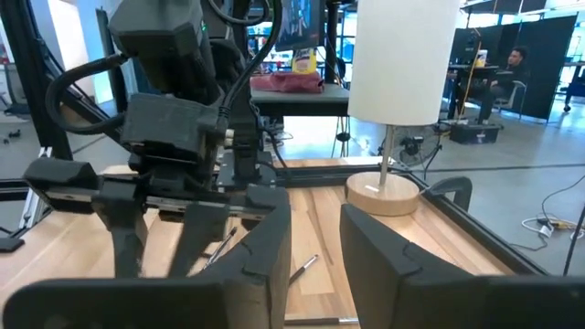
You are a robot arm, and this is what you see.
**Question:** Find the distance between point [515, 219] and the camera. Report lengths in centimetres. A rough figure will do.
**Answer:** ~216 cm.

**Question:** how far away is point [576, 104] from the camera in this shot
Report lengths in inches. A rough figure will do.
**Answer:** ~190 in.

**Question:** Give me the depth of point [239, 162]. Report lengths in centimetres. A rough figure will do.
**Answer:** ~62 cm.

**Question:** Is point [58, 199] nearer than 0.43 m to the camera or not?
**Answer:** Yep.

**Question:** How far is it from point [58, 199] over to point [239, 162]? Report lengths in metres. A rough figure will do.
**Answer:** ~0.41 m.

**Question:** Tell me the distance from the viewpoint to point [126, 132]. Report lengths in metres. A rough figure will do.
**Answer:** ~0.18 m.

